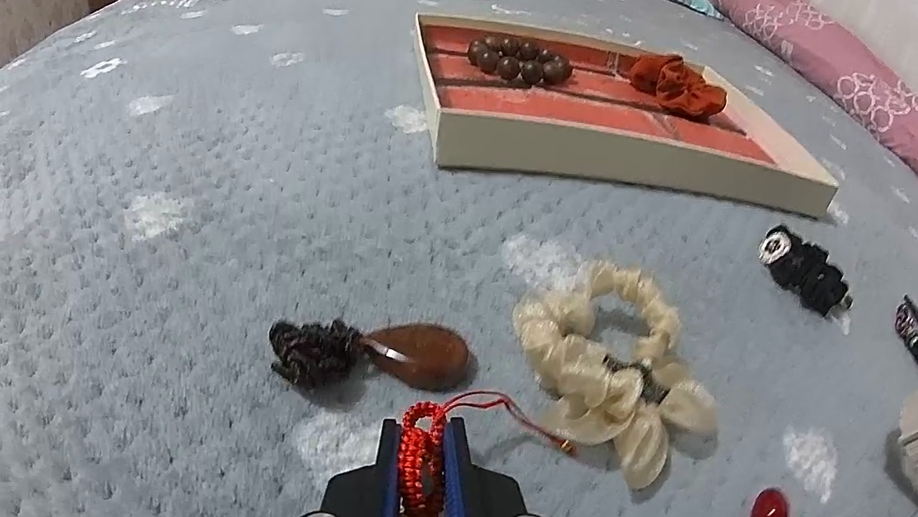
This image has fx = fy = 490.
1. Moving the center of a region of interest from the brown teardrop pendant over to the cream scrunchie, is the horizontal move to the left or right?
right
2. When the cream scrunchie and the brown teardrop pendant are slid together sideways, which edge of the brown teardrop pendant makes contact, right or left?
right
